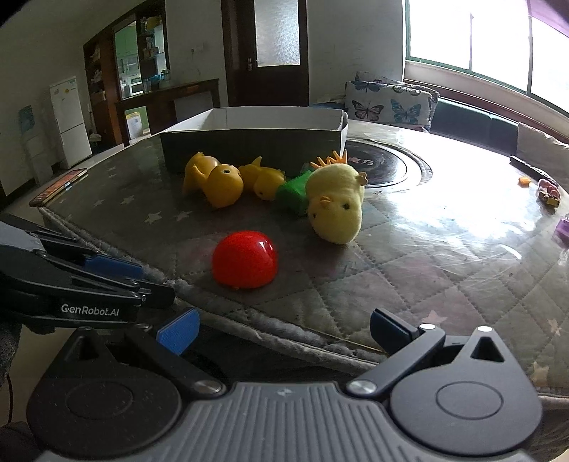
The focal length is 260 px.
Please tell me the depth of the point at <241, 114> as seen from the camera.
The camera is 49.9 centimetres from the point at <241, 114>.
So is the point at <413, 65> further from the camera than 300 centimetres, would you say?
Nope.
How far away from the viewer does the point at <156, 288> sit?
Estimated at 17.2 centimetres.
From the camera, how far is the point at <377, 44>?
That's 151.3 centimetres.
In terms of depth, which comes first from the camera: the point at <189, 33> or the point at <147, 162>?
The point at <147, 162> is closest.
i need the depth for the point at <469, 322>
Roughly 16.3 centimetres from the viewpoint.
